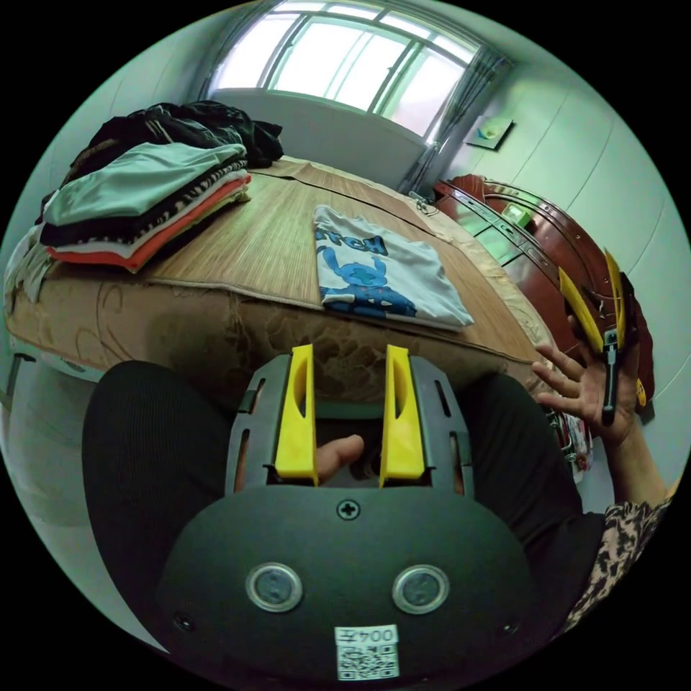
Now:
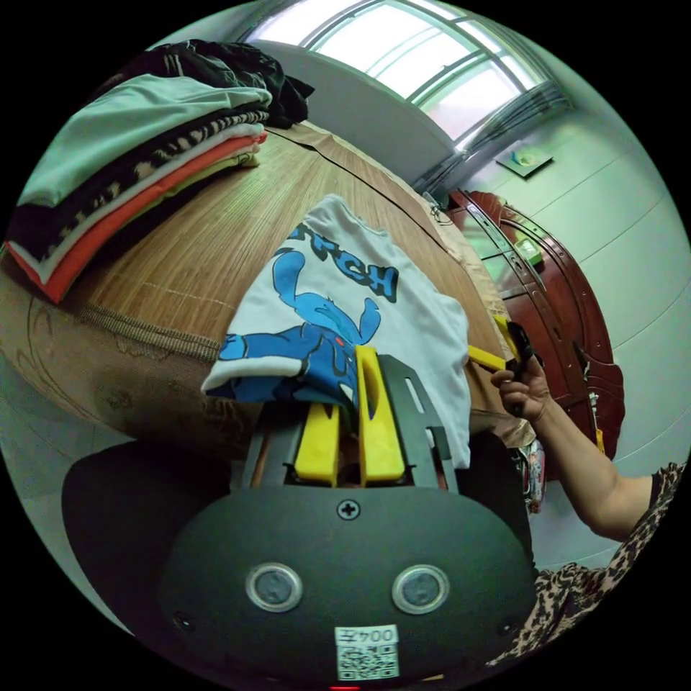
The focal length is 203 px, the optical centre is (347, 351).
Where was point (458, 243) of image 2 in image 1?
[447, 227]
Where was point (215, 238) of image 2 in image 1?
[229, 242]
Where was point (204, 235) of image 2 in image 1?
[222, 241]
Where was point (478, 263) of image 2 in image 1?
[471, 239]
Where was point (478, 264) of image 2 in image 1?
[471, 241]
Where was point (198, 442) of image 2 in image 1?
[221, 366]
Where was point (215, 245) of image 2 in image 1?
[229, 245]
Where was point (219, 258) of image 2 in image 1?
[232, 250]
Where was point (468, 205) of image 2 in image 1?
[452, 192]
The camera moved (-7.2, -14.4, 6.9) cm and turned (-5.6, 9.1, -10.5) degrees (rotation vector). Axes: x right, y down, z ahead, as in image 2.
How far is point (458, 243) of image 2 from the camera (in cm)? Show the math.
Same point in image 1: (447, 227)
Lens distortion: too large to triangulate
Depth by eye ≈ 122.1 cm
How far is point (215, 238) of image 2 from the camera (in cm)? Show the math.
Same point in image 1: (229, 242)
Lens distortion: too large to triangulate
Depth by eye ≈ 18.3 cm
